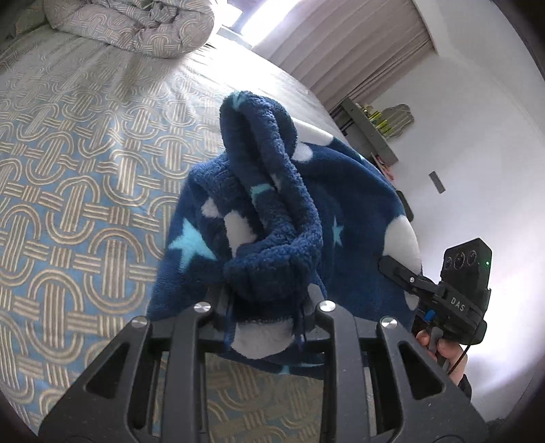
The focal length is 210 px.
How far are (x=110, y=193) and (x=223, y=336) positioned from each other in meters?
0.18

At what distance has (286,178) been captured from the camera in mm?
96

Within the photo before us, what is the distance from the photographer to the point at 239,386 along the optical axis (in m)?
0.15

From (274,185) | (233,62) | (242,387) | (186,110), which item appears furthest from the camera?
(233,62)

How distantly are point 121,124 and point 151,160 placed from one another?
79mm

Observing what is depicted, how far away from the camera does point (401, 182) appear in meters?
2.14

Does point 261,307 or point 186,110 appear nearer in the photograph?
point 261,307

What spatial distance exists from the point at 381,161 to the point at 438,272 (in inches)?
56.88

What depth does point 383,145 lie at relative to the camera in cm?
199.3

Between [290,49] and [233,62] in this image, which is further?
[290,49]

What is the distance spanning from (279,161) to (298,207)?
24mm

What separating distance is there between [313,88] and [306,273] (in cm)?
262.0

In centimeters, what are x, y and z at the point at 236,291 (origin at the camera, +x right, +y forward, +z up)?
(-1.3, 9.0, -3.3)

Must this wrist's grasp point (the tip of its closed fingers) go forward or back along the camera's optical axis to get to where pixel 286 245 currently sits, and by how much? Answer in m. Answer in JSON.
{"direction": "back", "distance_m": 0.045}

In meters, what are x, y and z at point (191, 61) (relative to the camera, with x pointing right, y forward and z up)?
(-0.202, 0.437, 0.431)

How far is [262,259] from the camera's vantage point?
8.2 centimetres

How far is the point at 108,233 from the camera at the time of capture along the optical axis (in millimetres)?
148

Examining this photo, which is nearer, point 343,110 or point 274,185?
point 274,185

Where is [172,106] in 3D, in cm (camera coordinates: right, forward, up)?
(-15.4, 29.2, 18.5)

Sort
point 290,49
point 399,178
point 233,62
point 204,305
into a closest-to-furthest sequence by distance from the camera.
point 204,305 → point 233,62 → point 290,49 → point 399,178

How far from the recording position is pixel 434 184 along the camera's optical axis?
1.79 metres

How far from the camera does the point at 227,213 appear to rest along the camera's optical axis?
0.11 meters

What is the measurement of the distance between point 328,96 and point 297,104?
191.0 centimetres

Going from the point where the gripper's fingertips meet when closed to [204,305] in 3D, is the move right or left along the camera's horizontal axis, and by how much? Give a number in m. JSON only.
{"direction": "left", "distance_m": 0.024}

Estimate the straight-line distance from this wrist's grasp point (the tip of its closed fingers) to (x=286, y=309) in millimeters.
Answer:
41

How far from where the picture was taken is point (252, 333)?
9.5cm

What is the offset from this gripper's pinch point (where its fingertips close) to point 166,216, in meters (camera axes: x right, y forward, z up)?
(-0.100, 0.066, 0.036)
